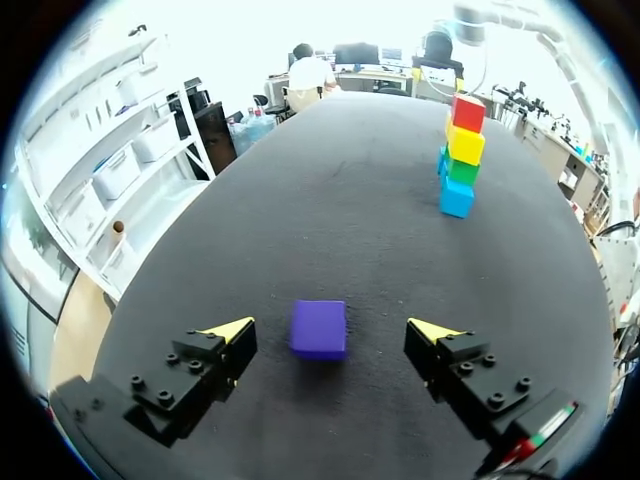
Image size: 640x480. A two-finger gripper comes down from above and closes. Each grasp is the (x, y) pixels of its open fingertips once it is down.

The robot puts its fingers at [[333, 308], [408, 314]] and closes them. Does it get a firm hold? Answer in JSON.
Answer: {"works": false, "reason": "finger_hits_object"}

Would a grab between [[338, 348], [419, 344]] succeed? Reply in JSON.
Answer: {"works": false, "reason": "finger_hits_object"}

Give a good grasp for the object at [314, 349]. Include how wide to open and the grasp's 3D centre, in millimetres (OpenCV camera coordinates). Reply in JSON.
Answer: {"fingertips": [[282, 333], [363, 337]], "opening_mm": 52, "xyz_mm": [-5, 58, 125]}

